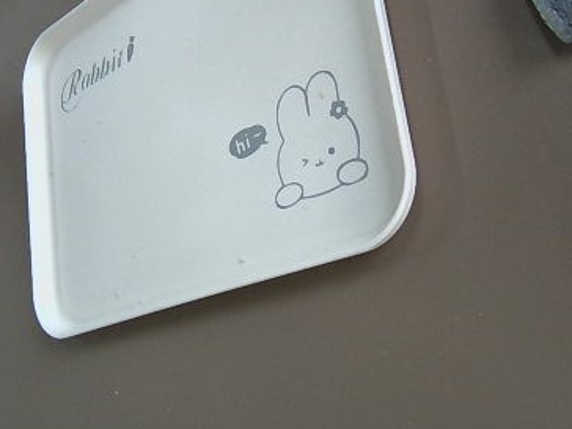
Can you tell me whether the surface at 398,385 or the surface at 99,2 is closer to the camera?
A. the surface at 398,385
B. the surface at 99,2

A.

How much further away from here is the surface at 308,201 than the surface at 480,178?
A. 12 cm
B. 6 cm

B.

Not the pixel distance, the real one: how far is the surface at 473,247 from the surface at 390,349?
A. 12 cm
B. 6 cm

B.

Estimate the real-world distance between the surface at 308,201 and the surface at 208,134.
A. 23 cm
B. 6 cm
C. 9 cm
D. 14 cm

C.

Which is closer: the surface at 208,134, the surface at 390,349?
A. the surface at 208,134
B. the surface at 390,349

B.

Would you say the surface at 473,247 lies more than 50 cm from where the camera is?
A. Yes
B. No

B.

